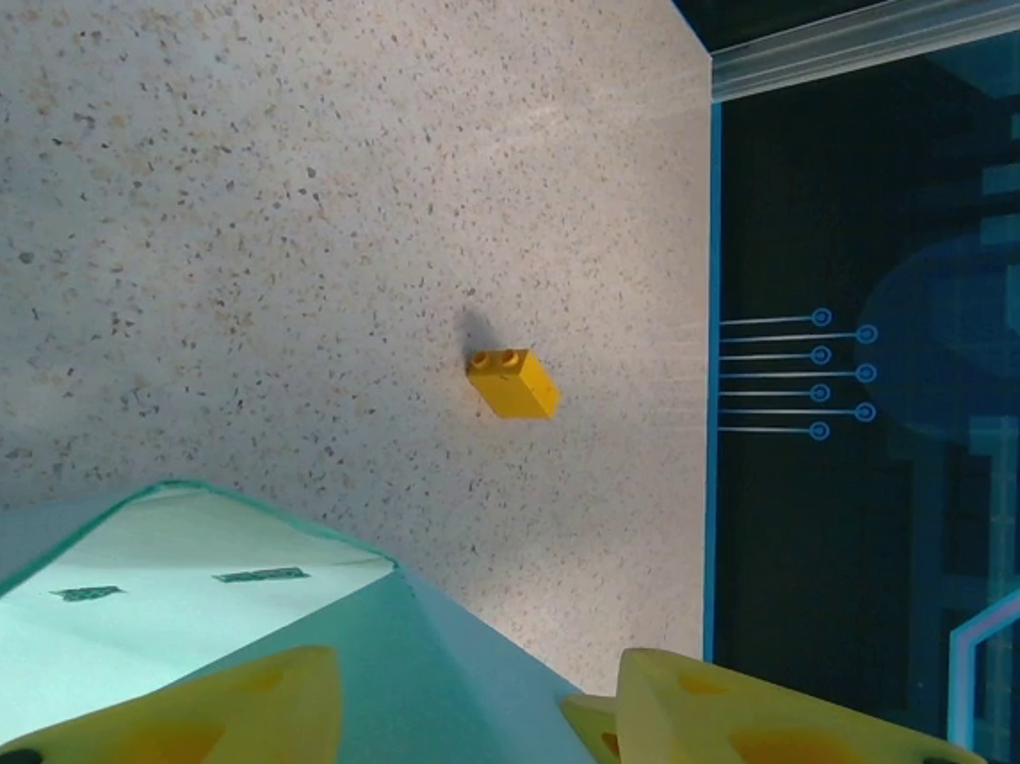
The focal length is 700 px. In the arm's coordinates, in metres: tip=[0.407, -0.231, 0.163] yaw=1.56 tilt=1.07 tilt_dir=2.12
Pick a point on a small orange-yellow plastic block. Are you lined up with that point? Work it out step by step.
Small orange-yellow plastic block: at (513, 382)
Where the gripper would land if it went straight down: (38, 573)
Offset right in the image ≈ 0.209 m
Offset up in the image ≈ 0.058 m
Image right, in the arm's axes = (cos(yaw), sin(yaw)) = (cos(1.56), sin(1.56)) = (0.011, 1.000)
Image up, in the arm's axes = (-sin(yaw), cos(yaw)) = (-1.000, 0.011)
Move = offset right * image right + offset up * image up = 0.209 * (0.011, 1.000) + 0.058 * (-1.000, 0.011) = (-0.056, 0.210) m
New position = tip + move = (0.407, -0.231) + (-0.056, 0.210) = (0.351, -0.021) m
Distance to move = sqrt((-0.056)^2 + 0.210^2) = 0.217 m
Lined up (within 0.02 m)? 0.217 >= 0.02, so no
